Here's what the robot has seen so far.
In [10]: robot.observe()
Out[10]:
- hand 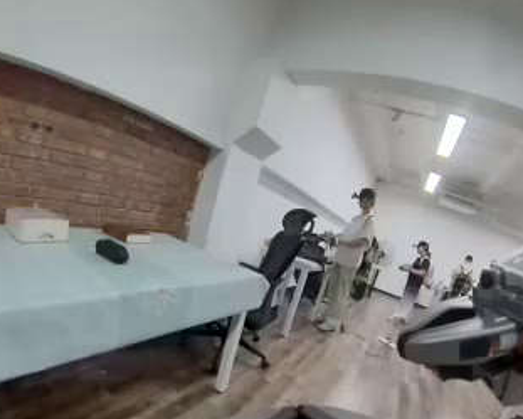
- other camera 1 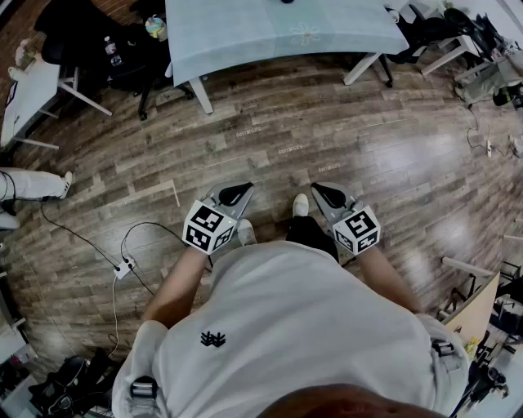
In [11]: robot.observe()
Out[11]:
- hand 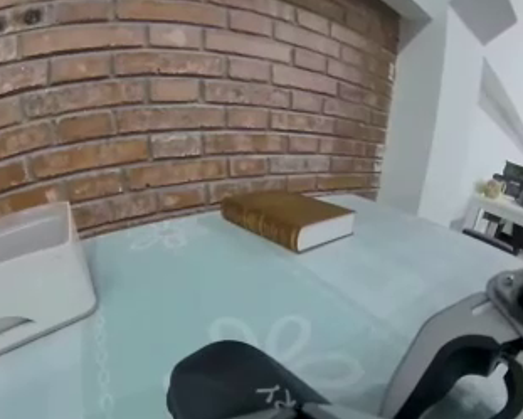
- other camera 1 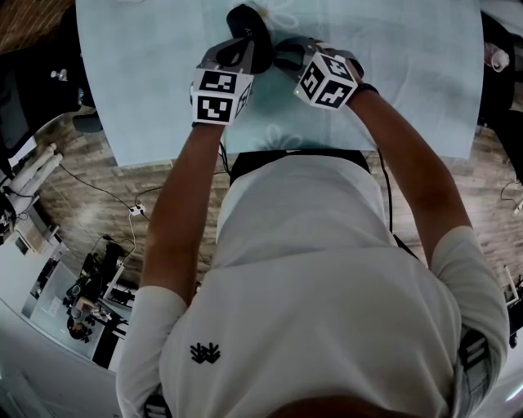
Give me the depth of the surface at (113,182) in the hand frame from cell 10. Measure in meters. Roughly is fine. approximately 1.4 m
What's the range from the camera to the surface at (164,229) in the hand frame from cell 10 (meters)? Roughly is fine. approximately 1.7 m
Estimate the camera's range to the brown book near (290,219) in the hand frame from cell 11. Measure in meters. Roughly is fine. approximately 0.4 m
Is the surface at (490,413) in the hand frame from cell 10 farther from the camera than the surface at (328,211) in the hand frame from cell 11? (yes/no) yes
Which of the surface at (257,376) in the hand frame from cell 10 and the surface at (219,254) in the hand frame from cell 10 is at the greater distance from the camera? the surface at (219,254) in the hand frame from cell 10
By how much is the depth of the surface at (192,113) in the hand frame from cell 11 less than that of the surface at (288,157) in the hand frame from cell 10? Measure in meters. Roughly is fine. 2.0 m
